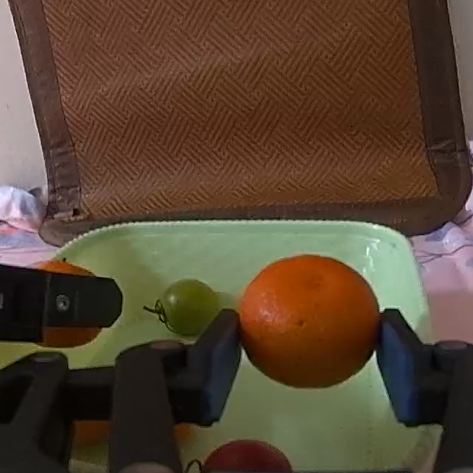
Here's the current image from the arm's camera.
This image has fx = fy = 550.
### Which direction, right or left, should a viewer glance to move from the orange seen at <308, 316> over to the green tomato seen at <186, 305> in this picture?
left

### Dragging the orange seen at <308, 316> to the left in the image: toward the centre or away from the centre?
toward the centre

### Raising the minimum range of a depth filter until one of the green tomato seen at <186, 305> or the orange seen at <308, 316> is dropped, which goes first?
the orange

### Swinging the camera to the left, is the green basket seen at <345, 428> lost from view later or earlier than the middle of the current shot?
earlier

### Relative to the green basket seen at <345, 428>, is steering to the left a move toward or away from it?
away from

